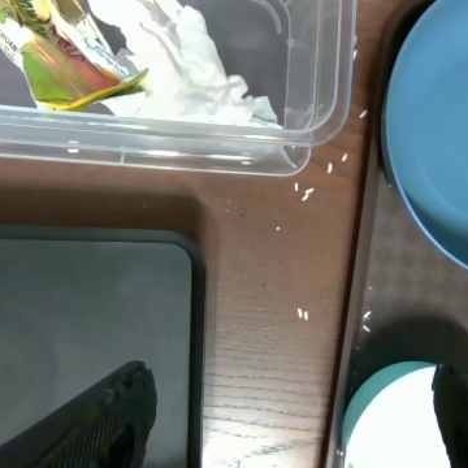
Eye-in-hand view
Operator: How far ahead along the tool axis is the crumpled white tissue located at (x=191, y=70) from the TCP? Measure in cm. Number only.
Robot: 17
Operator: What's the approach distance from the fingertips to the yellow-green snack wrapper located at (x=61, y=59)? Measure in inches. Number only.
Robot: 6
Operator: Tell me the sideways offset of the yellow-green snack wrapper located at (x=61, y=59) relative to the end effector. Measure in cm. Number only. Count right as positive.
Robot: -12
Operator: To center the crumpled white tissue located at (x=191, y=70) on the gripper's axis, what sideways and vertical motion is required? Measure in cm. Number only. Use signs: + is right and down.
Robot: -5, -5
